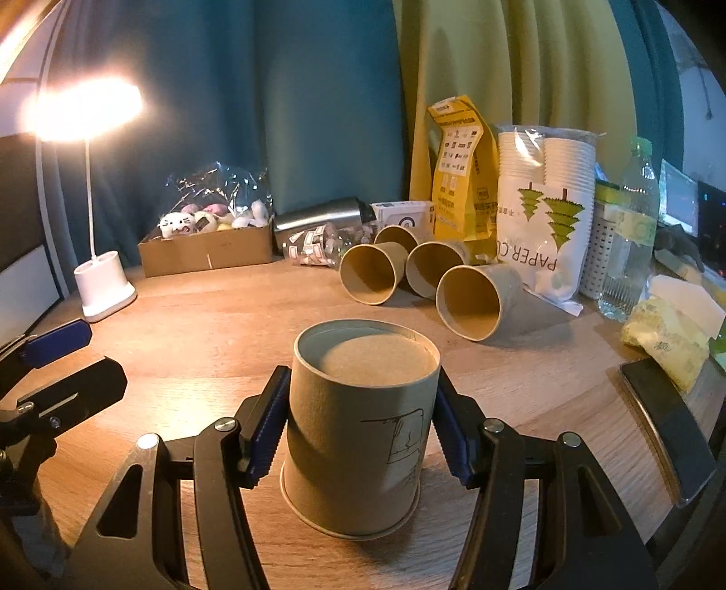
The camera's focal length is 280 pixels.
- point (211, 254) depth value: 42.1 centimeters
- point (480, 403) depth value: 18.8 centimeters
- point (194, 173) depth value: 42.2 centimeters
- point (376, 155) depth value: 46.6 centimeters
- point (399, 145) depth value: 46.8 centimeters
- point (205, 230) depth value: 40.6 centimeters
